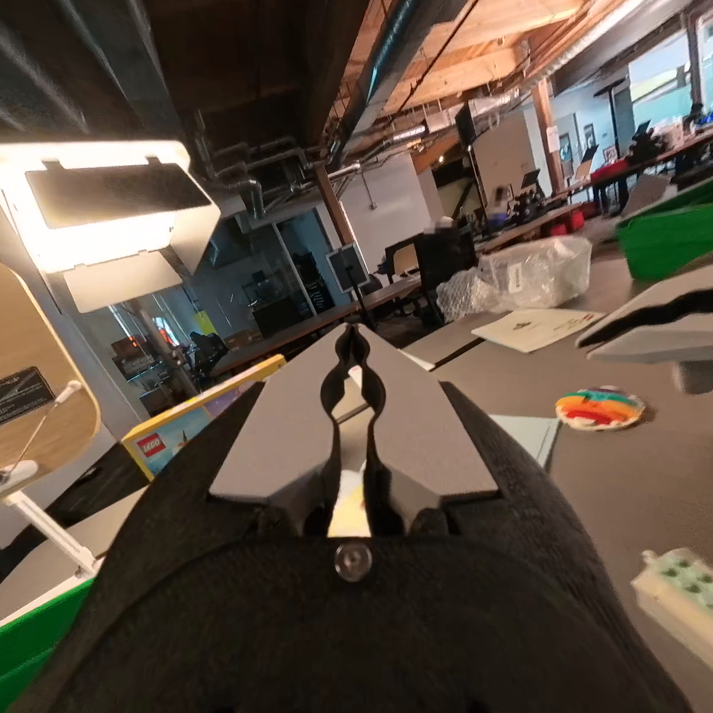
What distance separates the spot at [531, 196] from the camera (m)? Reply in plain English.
The spot at [531, 196] is at a depth of 3.10 m.
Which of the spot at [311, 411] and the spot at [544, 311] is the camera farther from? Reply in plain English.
Of the pair the spot at [311, 411] and the spot at [544, 311], the one farther out is the spot at [544, 311].
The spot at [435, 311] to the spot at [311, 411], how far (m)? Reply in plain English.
A string stretched from the spot at [435, 311] to the spot at [311, 411] would measure 2.20 m.
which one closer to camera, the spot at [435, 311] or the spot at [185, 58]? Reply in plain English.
Measured from the camera, the closer of the spot at [435, 311] and the spot at [185, 58] is the spot at [435, 311].
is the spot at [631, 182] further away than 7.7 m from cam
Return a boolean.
false
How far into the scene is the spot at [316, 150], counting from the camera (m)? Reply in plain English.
The estimated depth of the spot at [316, 150] from the camera is 4.55 m.
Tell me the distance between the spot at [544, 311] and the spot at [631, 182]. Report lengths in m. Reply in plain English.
The segment joining the spot at [544, 311] and the spot at [631, 182] has a length of 5.11 m.
